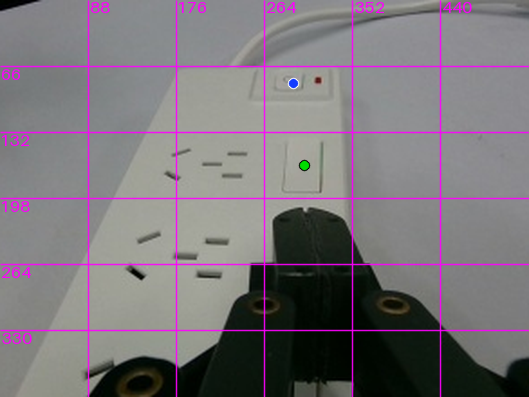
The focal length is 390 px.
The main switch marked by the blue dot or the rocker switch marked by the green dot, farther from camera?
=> main switch
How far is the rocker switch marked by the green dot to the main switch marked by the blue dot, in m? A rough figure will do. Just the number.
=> 0.06
